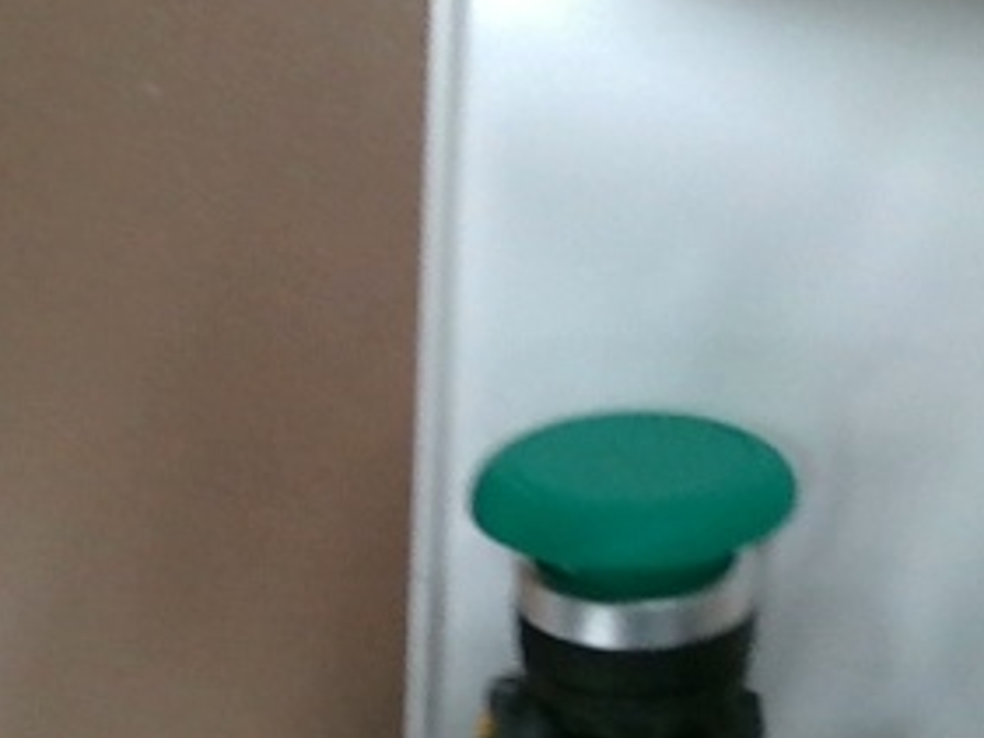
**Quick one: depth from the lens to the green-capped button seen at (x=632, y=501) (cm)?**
I'd say 17.6 cm.

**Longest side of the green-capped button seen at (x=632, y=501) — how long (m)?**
Around 0.043 m long.

